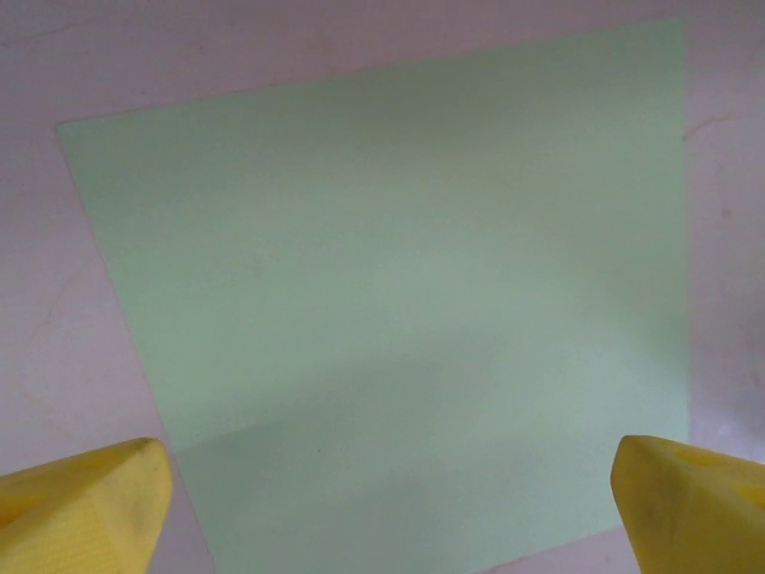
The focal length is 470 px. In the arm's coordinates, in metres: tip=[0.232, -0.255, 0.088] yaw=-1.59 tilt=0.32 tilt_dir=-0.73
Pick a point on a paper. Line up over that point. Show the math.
Paper: pixel (407, 299)
Where the gripper would land: (346, 347)
Error right in the picture ≈ 0.021 m
Error up in the picture ≈ 0.015 m
Picture right, in the arm's axes = (cos(yaw), sin(yaw)) = (cos(-1.59), sin(-1.59)) = (-0.019, -1.000)
Picture up, in the arm's axes = (-sin(yaw), cos(yaw)) = (1.000, -0.019)
Move = error right × picture right + error up × picture up = 0.021 × (-0.019, -1.000) + 0.015 × (1.000, -0.019) = (0.015, -0.021) m
New position = tip + move = (0.232, -0.255) + (0.015, -0.021) = (0.247, -0.276) m
Length of the move = √(0.015² + (-0.021)²) = 0.026 m
Lined up already (within 0.02 m)? 0.026 ≥ 0.02, so no
